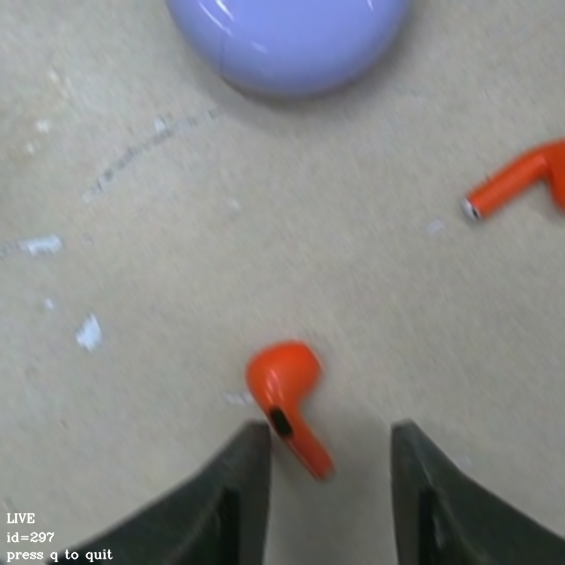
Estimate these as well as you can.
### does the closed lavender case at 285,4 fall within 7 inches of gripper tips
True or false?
True

